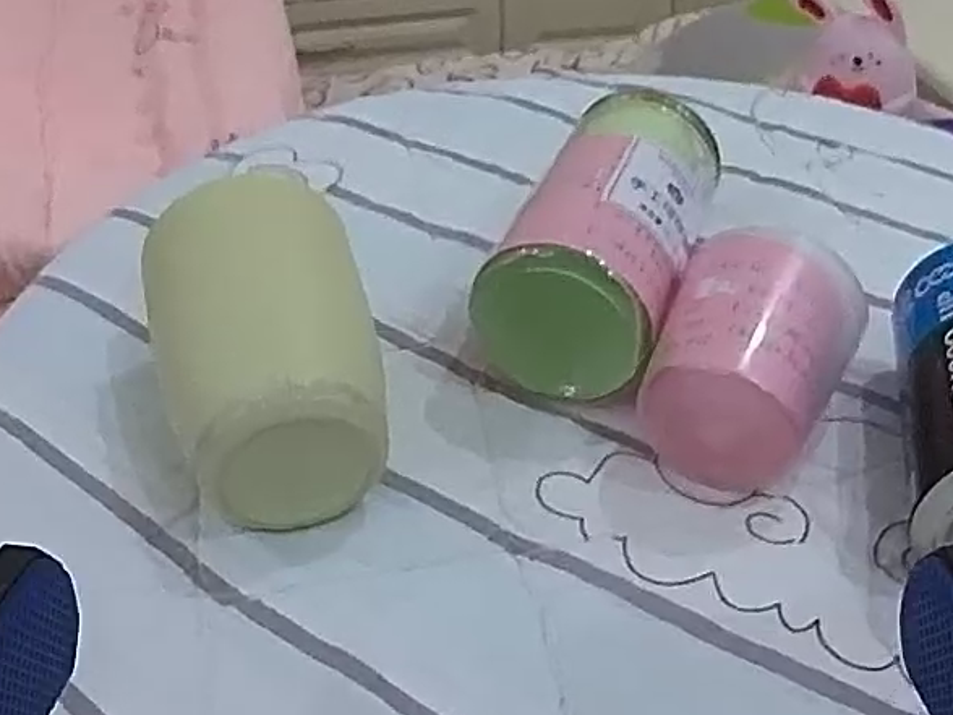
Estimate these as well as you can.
Input: If someone pokes the right side of the pink cup from the camera's perspective, does it slide closer or farther with respect to the green lid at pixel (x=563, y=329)?
Output: closer
Input: If a scanner read the photo column by column starting from the right, which would it reach first: the green lid or the pink cup?
Output: the pink cup
